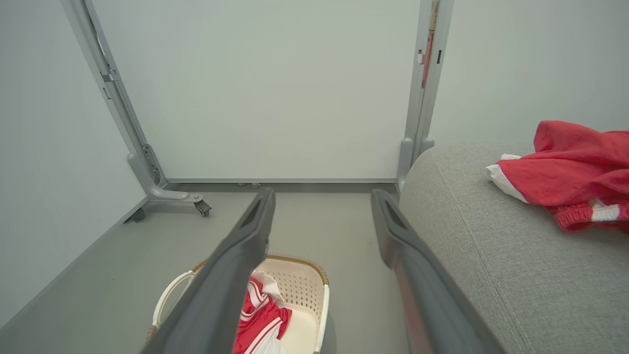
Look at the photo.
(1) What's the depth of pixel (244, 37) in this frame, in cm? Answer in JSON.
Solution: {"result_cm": 69.8}
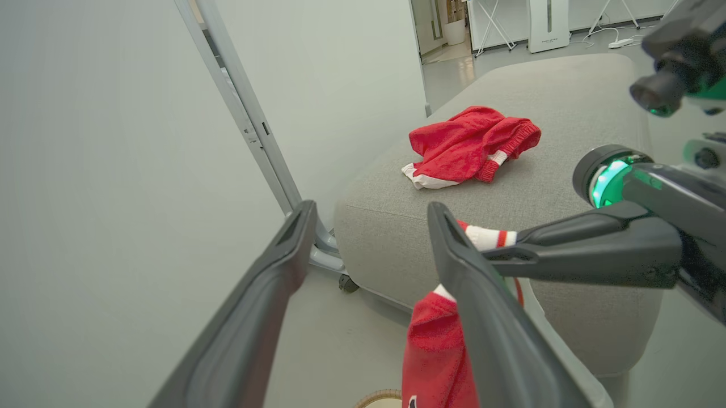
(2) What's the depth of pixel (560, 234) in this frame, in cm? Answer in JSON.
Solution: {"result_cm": 12.9}
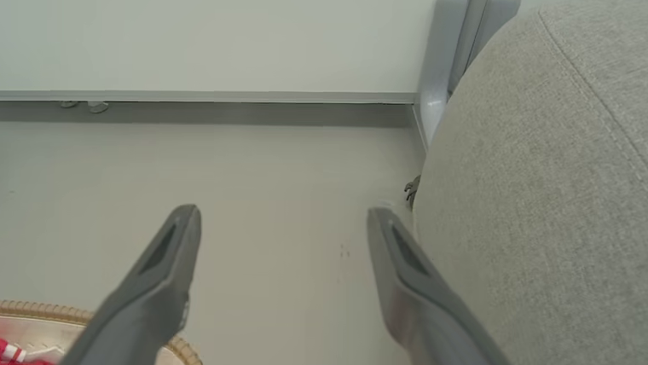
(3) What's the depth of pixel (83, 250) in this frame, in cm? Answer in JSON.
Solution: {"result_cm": 52.3}
